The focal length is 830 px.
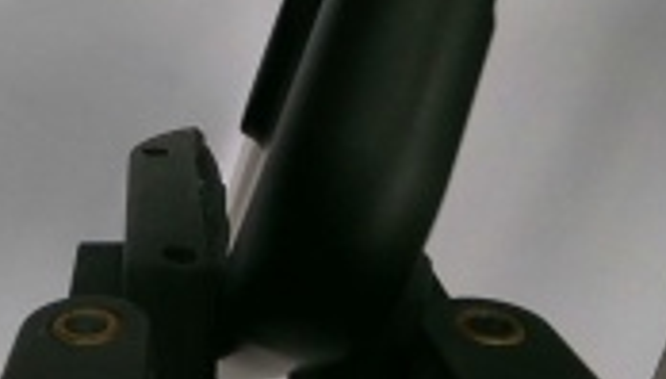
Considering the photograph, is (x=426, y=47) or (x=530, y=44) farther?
(x=530, y=44)

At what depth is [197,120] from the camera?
0.246m

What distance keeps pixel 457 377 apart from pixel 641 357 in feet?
0.846

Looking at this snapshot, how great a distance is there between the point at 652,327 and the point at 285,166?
270 mm

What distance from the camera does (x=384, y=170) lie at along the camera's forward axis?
7.3 centimetres

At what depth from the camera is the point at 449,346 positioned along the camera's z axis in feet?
0.253

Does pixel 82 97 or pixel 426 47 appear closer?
pixel 426 47

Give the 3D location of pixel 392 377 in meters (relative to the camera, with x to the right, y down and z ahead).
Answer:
(0.005, 0.019, 0.085)

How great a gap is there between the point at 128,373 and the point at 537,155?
25.1 centimetres

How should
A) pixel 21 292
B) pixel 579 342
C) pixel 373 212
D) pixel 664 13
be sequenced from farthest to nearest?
pixel 664 13 → pixel 579 342 → pixel 21 292 → pixel 373 212

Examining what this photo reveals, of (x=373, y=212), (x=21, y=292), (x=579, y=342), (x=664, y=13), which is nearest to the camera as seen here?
(x=373, y=212)

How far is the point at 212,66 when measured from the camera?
251mm

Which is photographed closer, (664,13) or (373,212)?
(373,212)

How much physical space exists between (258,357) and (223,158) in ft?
0.552

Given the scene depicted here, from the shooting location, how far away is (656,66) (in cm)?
33.6

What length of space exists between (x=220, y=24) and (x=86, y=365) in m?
0.198

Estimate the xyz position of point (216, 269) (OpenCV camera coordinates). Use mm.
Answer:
(-13, 9, 88)

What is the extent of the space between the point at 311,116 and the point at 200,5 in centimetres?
19.0

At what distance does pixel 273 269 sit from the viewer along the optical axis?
0.076 metres

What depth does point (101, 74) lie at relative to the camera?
0.770ft

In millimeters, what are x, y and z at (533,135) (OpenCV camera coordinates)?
(67, -18, 304)

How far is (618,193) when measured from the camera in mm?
317

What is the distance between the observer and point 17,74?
0.732 ft
